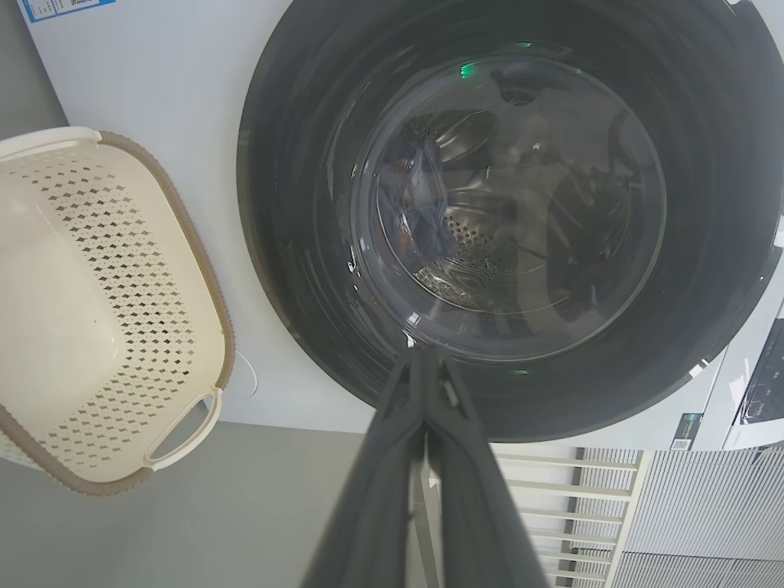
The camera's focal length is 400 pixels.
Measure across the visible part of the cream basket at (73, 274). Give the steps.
Physical size: about 28.4 cm
Opposite edges: (73, 127), (73, 488)
Size in pixels = 488 - 127 = 361 px
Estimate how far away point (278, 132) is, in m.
0.331
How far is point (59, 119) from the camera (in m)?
0.404
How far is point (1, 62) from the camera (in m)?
0.351
